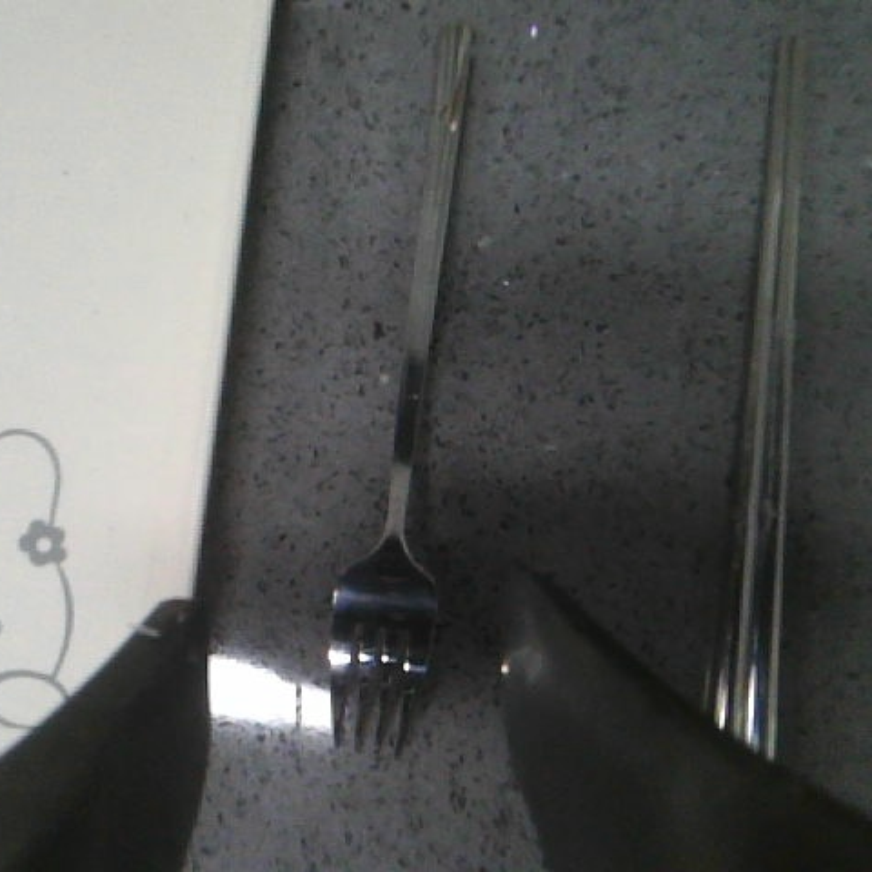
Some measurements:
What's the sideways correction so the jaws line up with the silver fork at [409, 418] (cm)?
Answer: right 1.2 centimetres
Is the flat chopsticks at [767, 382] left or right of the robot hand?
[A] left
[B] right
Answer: [B]
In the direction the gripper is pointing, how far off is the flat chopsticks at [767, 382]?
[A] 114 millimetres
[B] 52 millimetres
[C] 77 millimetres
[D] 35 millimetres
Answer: [A]
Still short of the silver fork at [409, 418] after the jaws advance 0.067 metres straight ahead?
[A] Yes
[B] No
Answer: [A]
